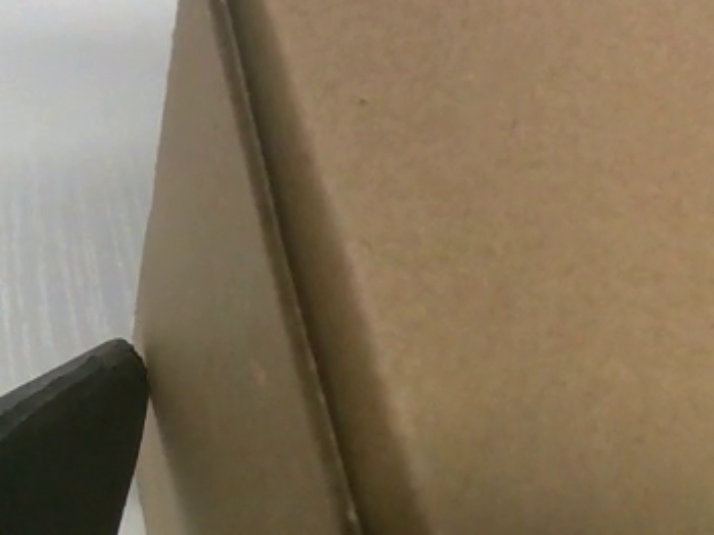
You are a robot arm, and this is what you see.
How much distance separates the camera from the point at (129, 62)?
The estimated depth of the point at (129, 62) from the camera is 25.4 centimetres.
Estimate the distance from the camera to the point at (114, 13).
The point at (114, 13) has a depth from the camera of 25.7 centimetres.
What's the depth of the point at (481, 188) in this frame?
The camera is separated from the point at (481, 188) by 6.9 centimetres.
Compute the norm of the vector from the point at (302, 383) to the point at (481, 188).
The direct distance between the point at (302, 383) and the point at (481, 188) works out to 2.1 centimetres.
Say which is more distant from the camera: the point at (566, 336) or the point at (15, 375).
Between the point at (566, 336) and the point at (15, 375), the one lying at greater depth is the point at (15, 375).
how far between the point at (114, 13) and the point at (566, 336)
The distance of the point at (114, 13) from the point at (566, 336) is about 22.5 centimetres.
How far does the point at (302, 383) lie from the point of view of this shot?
Along the camera's viewing axis, the point at (302, 383) is 7.0 centimetres out.
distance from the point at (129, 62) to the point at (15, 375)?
The Euclidean distance from the point at (129, 62) to the point at (15, 375) measures 9.3 centimetres.
